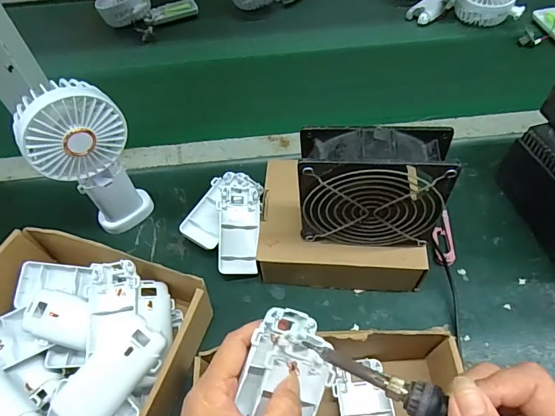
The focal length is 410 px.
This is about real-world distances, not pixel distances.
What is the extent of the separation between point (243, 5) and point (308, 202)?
53.3 cm

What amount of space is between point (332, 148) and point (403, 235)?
4.37 inches

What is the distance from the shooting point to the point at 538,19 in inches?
25.98

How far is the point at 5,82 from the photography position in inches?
15.96

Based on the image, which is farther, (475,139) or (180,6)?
(180,6)

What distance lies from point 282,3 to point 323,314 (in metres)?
0.586

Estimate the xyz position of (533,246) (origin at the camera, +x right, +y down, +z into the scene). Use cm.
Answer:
(28.0, 4.2, 44.6)

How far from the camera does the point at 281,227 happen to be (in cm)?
41.3

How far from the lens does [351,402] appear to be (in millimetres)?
354

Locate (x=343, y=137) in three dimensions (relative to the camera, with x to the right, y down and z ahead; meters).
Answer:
(0.052, -0.057, 0.326)

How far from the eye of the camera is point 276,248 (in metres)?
0.400

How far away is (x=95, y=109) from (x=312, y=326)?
0.256 metres

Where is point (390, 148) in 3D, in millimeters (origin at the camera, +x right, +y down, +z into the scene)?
(85, -45, 308)

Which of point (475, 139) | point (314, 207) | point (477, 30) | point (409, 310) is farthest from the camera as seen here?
point (477, 30)

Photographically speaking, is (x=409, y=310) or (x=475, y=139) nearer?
(x=409, y=310)

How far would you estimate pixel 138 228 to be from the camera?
478mm

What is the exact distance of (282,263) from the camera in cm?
40.0

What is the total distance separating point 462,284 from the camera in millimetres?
423

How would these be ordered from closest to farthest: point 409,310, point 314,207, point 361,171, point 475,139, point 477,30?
point 361,171 → point 314,207 → point 409,310 → point 475,139 → point 477,30

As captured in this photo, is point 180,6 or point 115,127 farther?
point 180,6

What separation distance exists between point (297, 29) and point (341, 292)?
0.484 m

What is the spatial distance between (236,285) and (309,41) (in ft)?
1.487

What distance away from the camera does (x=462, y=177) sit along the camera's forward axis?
505mm
